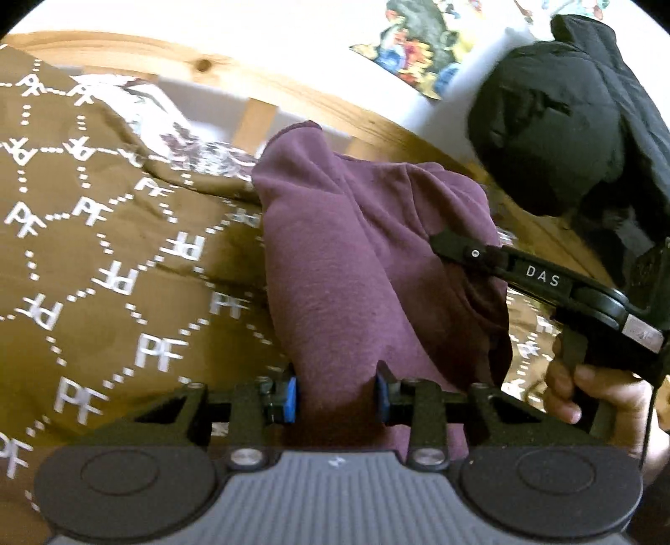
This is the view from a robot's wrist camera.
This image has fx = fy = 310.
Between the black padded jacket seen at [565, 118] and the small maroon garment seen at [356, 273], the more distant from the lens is the black padded jacket.
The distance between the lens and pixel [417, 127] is 0.56 meters.
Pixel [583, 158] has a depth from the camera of 0.29 meters.
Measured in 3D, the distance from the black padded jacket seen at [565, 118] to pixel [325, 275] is 0.38 meters.
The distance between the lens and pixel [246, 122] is 0.39 meters.
